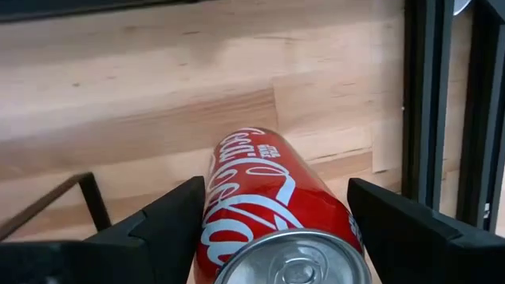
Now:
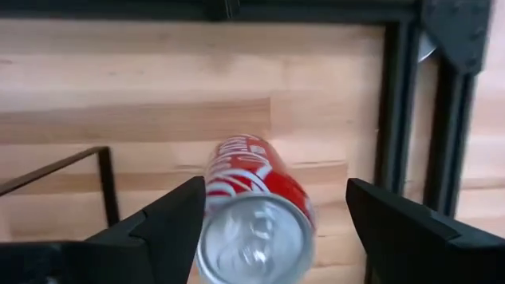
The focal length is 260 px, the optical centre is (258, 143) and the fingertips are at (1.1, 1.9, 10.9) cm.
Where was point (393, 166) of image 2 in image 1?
[427, 147]
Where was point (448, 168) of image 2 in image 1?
[492, 137]
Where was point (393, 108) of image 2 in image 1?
[424, 78]
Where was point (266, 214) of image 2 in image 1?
[302, 258]
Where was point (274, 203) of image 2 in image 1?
[310, 240]
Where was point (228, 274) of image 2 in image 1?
out of view
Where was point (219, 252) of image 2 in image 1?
out of view
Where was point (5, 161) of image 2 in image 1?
out of view
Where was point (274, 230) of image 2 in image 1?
[316, 275]
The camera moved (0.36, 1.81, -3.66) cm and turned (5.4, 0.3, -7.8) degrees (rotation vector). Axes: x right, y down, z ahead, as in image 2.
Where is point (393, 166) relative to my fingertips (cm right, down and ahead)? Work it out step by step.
Same point in image 1: (427, 147)
Lens distortion: small
Without the rotation = (427, 147) rotated by (-5.4, -0.3, 7.8) degrees = (423, 195)
Parallax in x = 423 - 393 = 30 px
Pixels from centre = 423 - 258 = 165 px
Depth = (focal length · move right - pixels from centre · move ahead) / parallax = (260 · 0.36 - 165 · (-3.66)) / 30 = (93.6 - (-603.9)) / 30 = 697.5 / 30 = 23.2 cm
Right of the camera ≈ 12.2 cm
Down from the camera ≈ 2.1 cm
From the fingertips = (right, down, depth) - fingertips = (12.2, 2.1, 23.2) - (1.1, 1.9, 10.9) = (11.1, 0.2, 12.3) cm
Would closing now pinch that exact spot? no
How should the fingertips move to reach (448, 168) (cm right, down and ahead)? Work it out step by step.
Same point in image 1: (492, 137)
Lens distortion: small
Without the rotation = (492, 137) rotated by (-5.4, -0.3, 7.8) degrees = (488, 193)
Parallax in x = 488 - 448 = 40 px
Pixels from centre = 488 - 258 = 230 px
Depth = (focal length · move right - pixels from centre · move ahead) / parallax = (260 · 0.36 - 230 · (-3.66)) / 40 = (93.6 - (-841.8)) / 40 = 935.4 / 40 = 23.4 cm
Right of the camera ≈ 17.4 cm
Down from the camera ≈ 2.3 cm
From the fingertips = (right, down, depth) - fingertips = (17.4, 2.3, 23.4) - (1.1, 1.9, 10.9) = (16.3, 0.4, 12.5) cm
Would closing now pinch that exact spot? no
